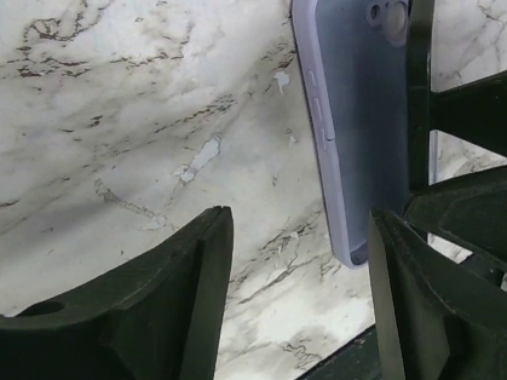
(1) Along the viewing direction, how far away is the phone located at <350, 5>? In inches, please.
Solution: 7.5 inches
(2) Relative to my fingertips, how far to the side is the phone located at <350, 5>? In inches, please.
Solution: 0.7 inches right
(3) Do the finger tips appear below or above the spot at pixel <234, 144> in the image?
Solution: below
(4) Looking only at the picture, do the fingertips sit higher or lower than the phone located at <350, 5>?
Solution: lower
